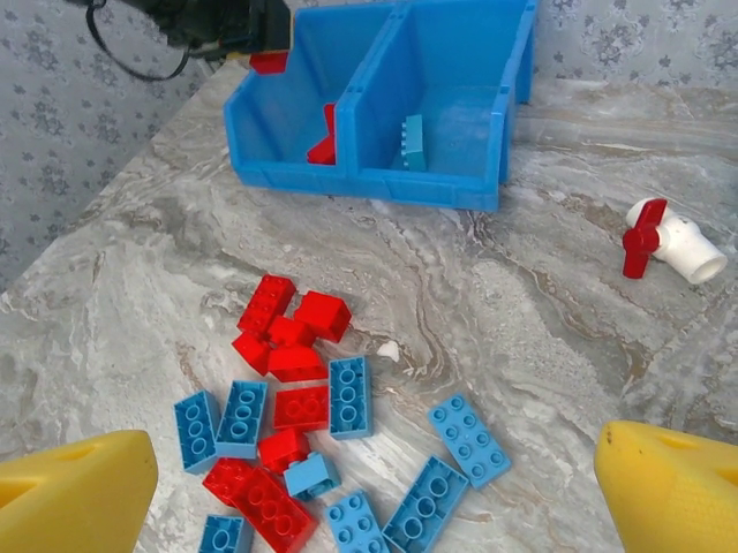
If a cloth were dragged sideways across the view toward the left, which would be the final one it met, the glossy light-blue four-stud lego at column 467, row 438 or the light blue brick at column 196, row 414? Answer: The light blue brick
Sweeping the light blue brick at column 196, row 414 closer to the glossy light-blue four-stud lego at column 467, row 438: fingers go on which side of the light blue brick at column 196, row 414, left or right, in the camera view? Answer: Left
